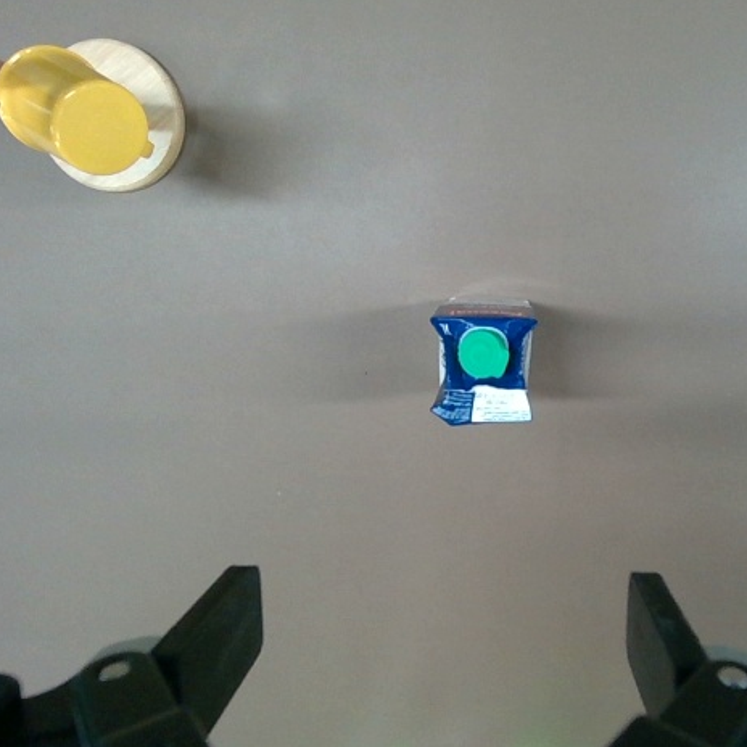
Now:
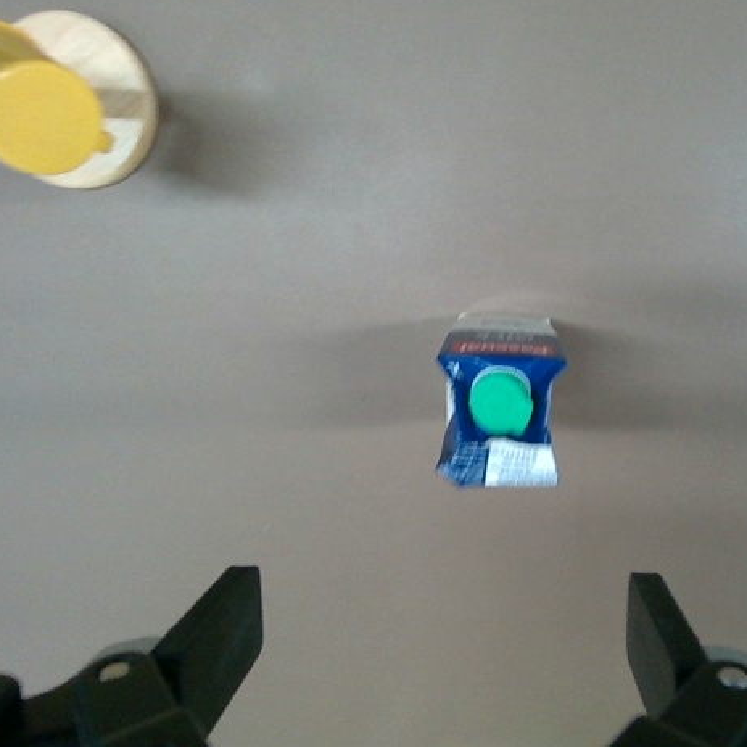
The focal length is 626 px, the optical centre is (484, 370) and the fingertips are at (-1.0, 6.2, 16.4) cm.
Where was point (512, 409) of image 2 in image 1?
[493, 358]
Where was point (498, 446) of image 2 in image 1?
[481, 392]
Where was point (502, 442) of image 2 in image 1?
[485, 388]
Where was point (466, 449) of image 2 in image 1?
[455, 395]
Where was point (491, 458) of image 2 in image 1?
[476, 401]
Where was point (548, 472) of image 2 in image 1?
[523, 411]
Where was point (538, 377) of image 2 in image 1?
[514, 333]
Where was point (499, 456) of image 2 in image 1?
[483, 399]
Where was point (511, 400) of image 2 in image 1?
[491, 350]
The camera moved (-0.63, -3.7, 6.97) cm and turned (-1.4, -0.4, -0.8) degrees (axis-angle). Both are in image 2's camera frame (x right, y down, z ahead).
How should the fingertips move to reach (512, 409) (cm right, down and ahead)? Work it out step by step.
In image 1: (493, 358)
Lens distortion: small
With the camera's turn undone = (493, 358) rotated by (1.4, 0.4, 0.8) degrees = (498, 343)
Shift in y = 343 - 409 = -66 px
Pixels from centre = 343 - 370 = -27 px
Depth = (focal length * move down - pixels from centre * move ahead) / shift = (626 * (-3.7) - (-27) * 6.97) / (-66) = (-2316.2 - (-188.19)) / (-66) = -2128.01 / (-66) = 32.2 cm
Right of the camera = (x - centre x) * depth / focal length = (512 - 484) * 32.2 / 626 = 1.4 cm
Down from the camera = (y - centre y) * depth / focal length = (409 - 370) * 32.2 / 626 = 2.0 cm
Offset = (right, down, depth) - fingertips = (1.4, 2.0, 32.2) - (-1.0, 6.2, 16.4) = (2.4, -4.2, 15.8) cm
Is that point where the fingertips would close? no
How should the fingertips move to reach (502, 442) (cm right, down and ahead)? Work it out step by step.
In image 1: (485, 388)
Lens distortion: small
With the camera's turn undone = (485, 388) rotated by (1.4, 0.4, 0.8) degrees = (489, 373)
Shift in y = 373 - 442 = -69 px
Pixels from centre = 373 - 370 = 3 px
Depth = (focal length * move down - pixels from centre * move ahead) / shift = (626 * (-3.7) - 3 * 6.97) / (-69) = (-2316.2 - 20.91) / (-69) = -2337.11 / (-69) = 33.9 cm
Right of the camera = (x - centre x) * depth / focal length = (502 - 484) * 33.9 / 626 = 1.0 cm
Down from the camera = (y - centre y) * depth / focal length = (442 - 370) * 33.9 / 626 = 3.9 cm
Offset = (right, down, depth) - fingertips = (1.0, 3.9, 33.9) - (-1.0, 6.2, 16.4) = (2.0, -2.3, 17.5) cm
Is that point where the fingertips would close? no
